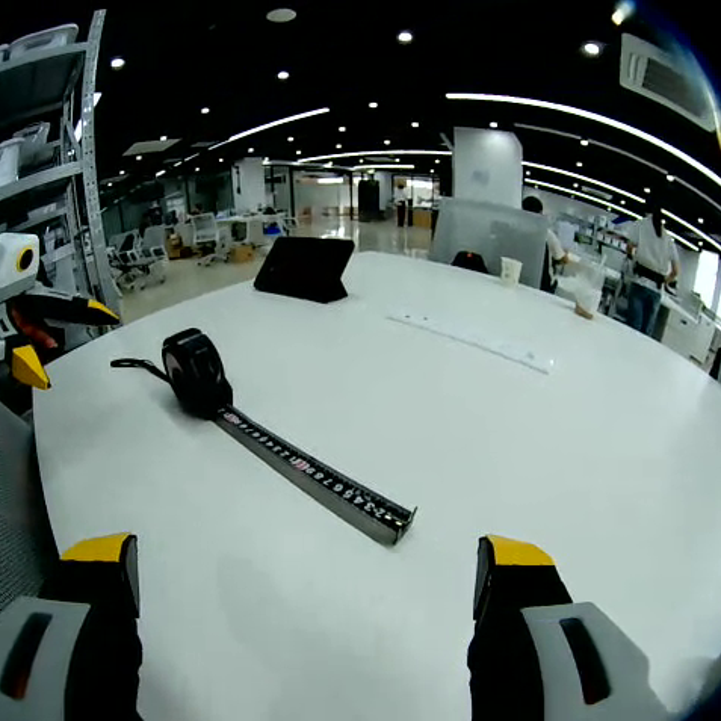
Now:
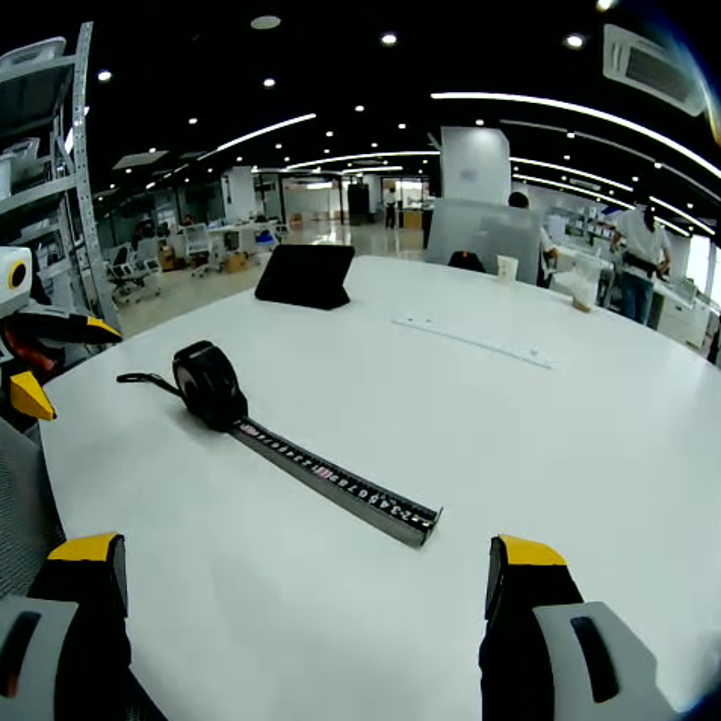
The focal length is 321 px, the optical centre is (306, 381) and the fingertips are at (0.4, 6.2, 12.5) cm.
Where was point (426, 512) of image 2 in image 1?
[400, 511]
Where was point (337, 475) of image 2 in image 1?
[314, 467]
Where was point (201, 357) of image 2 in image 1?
[189, 344]
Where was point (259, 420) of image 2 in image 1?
[242, 409]
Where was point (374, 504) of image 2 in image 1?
[348, 499]
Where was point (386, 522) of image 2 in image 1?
[358, 518]
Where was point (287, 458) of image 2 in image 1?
[267, 448]
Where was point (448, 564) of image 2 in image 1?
[427, 564]
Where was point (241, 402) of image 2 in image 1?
[226, 391]
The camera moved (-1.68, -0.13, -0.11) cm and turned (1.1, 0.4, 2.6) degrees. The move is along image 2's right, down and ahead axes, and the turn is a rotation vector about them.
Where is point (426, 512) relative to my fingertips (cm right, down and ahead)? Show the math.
Match in image 1: (400, 511)
Lens distortion: too large to triangulate
Depth by eye ~ 21.0 cm
Right of the camera ~ 8.8 cm
Down from the camera ~ 9.7 cm
Offset = (right, down, depth) - fingertips = (8.8, 9.7, 21.0) - (0.4, 6.2, 12.5) = (8.4, 3.5, 8.5) cm
Between the fingers? no
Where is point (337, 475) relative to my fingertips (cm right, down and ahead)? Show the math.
Match in image 1: (314, 467)
Lens distortion: small
Corrected for the turn = (314, 467) rotated by (-1.1, -0.4, -2.6) degrees = (316, 473)
Disparity in x = 316 - 337 = -21 px
Pixels from centre = 316 - 306 = 10 px
Depth = (focal length * move right - pixels from centre * move ahead) / disparity = (321 * (-1.68) - 10 * (-0.11)) / (-21) = (-539.28 - (-1.1)) / (-21) = -538.18 / (-21) = 25.6 cm
Right of the camera ~ 2.6 cm
Down from the camera ~ 7.8 cm
Offset = (right, down, depth) - fingertips = (2.6, 7.8, 25.6) - (0.4, 6.2, 12.5) = (2.2, 1.6, 13.1) cm
Between the fingers? no
